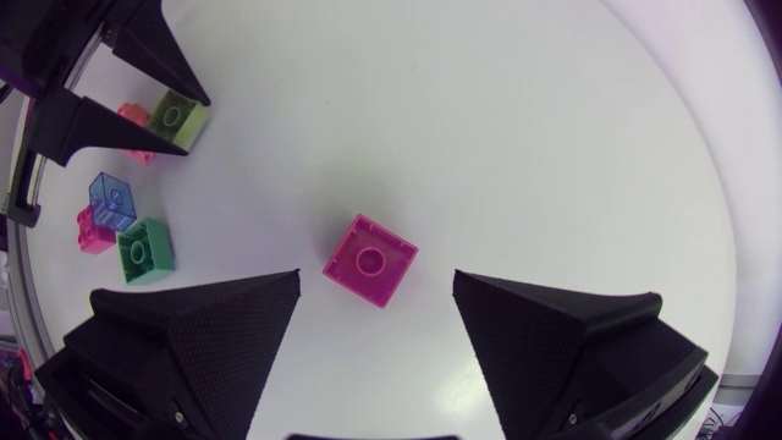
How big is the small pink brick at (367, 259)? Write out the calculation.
Actual size ≈ 3.1 cm
Edges: (340, 243), (401, 279)
Size in the image = sqrt((401 - 340)^2 + (279 - 243)^2) = 71 px
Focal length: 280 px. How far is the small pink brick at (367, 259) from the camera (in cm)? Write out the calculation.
Depth = focal length * actual size / size in the image = 280 * 3.1 / 71 = 12.2 cm
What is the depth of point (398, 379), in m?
0.127
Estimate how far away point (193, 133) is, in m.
0.136
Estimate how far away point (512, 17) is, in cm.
19.6
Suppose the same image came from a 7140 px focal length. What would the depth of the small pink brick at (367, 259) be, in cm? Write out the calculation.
Depth = focal length * actual size / size in the image = 7140 * 3.1 / 71 = 311.7 cm
